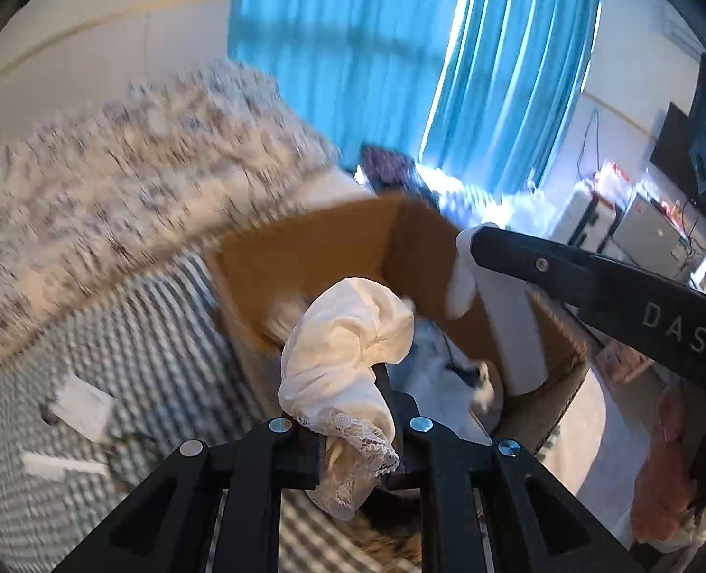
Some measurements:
<question>Give the pixel coordinates of an open cardboard box. Format: JSON</question>
<answer>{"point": [312, 246]}</answer>
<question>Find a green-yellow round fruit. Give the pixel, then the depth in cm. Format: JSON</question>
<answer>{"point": null, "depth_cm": null}</answer>
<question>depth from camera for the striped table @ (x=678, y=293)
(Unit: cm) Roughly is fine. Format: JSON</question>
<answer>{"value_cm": null}</answer>
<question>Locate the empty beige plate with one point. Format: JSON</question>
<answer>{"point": null}</answer>
